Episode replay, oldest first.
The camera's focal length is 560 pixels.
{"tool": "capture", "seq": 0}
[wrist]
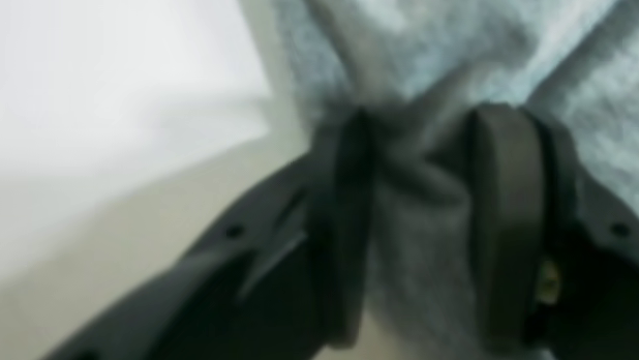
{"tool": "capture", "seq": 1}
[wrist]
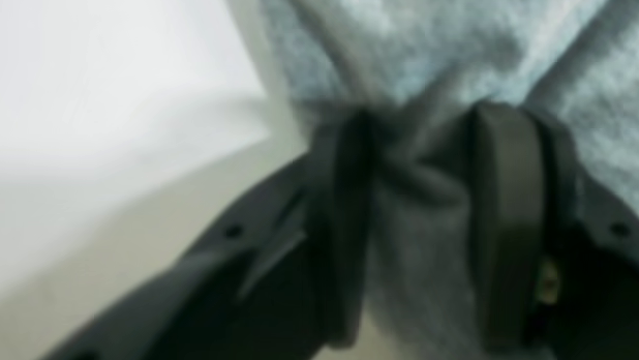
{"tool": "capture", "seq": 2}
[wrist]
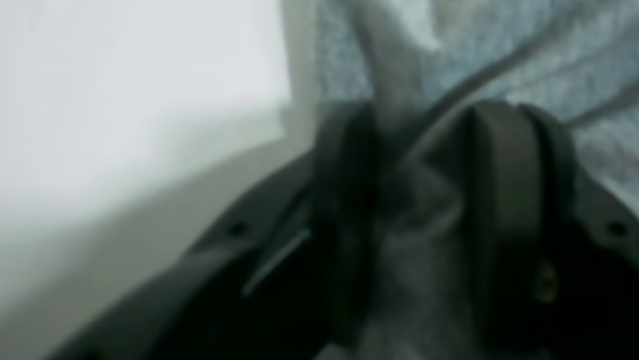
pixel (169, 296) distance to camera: 73 mm
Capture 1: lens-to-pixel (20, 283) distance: 117 mm
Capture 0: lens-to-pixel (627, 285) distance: 68 mm
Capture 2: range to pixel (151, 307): 71 mm
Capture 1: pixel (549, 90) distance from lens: 103 mm
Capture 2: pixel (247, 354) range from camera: 81 mm
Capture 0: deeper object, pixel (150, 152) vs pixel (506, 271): pixel (150, 152)
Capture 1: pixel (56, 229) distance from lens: 117 mm
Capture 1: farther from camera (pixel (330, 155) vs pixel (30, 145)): pixel (30, 145)
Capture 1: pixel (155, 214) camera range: 117 mm
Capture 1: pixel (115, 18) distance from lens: 115 mm
